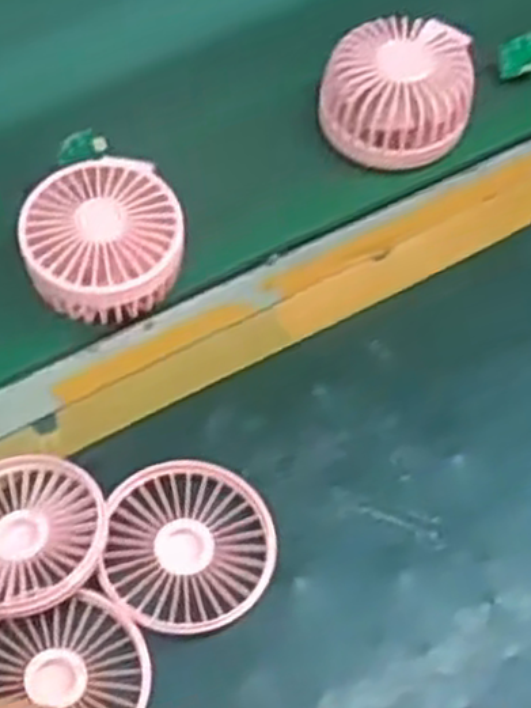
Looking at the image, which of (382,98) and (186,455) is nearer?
(186,455)

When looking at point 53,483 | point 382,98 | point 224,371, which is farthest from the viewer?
point 382,98

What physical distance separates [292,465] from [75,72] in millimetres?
356

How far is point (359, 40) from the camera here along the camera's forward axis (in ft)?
2.105

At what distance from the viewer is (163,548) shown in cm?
48.8

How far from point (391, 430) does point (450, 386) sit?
0.141 ft

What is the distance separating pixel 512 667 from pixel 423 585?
0.059m

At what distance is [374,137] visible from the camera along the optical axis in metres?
0.634

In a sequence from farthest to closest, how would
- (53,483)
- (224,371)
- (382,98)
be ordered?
(382,98) > (224,371) > (53,483)

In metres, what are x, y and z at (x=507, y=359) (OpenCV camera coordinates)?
(0.132, 0.006, 0.571)

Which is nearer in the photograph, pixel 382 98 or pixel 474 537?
pixel 474 537

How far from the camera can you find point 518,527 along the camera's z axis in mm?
518

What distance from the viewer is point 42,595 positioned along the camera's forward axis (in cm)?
46.2

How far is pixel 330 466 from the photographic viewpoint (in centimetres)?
52.9

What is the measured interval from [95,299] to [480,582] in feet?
0.824

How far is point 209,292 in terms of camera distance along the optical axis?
581 millimetres

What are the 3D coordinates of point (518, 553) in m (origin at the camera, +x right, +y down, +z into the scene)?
(0.129, 0.103, 0.512)

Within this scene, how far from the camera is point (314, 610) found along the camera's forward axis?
489mm

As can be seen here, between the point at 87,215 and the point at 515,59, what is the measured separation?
0.299m

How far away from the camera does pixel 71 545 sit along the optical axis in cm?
47.6

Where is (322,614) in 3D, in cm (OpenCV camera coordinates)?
(2.9, 13.0, 48.8)

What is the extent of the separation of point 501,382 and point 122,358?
8.16 inches
